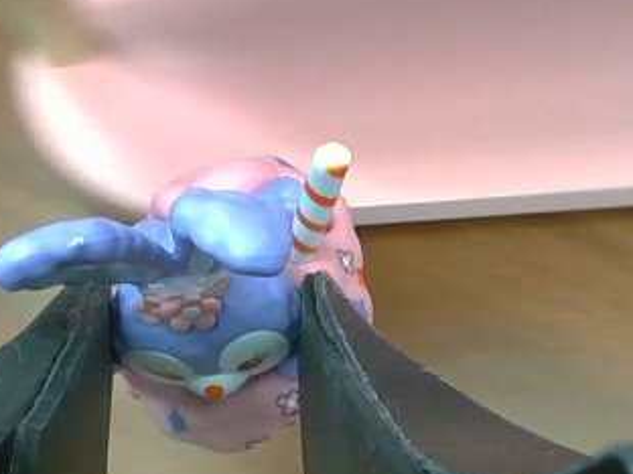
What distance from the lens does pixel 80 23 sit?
30.7cm

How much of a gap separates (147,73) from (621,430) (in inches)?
8.34

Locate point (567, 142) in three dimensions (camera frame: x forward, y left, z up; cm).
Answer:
(28.6, -8.6, 3.3)

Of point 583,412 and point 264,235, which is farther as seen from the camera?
point 583,412

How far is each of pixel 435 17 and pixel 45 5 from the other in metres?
0.150

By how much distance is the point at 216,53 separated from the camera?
12.35 inches

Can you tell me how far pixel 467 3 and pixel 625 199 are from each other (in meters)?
0.096

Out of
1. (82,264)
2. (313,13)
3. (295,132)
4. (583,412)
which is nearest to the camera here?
(82,264)

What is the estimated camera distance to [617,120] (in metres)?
0.289

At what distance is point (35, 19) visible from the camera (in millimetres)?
290

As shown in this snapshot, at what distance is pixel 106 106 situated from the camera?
0.307m

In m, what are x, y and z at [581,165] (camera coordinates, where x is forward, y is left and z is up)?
(0.283, -0.089, 0.025)

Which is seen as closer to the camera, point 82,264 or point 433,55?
point 82,264

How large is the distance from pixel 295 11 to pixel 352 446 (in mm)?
259

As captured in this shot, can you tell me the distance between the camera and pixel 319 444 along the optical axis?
112 millimetres

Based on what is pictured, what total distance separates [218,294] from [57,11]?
205 millimetres

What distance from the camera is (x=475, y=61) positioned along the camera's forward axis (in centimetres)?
30.3

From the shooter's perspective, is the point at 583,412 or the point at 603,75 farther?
the point at 603,75

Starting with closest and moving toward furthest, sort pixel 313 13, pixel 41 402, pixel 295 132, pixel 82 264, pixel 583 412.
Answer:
pixel 41 402, pixel 82 264, pixel 583 412, pixel 295 132, pixel 313 13

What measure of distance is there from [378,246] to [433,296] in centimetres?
2.8

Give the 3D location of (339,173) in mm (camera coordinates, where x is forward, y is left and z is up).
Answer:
(138, -4, 11)

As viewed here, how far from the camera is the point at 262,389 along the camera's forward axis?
0.151 meters

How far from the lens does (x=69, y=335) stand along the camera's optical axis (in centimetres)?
10.5
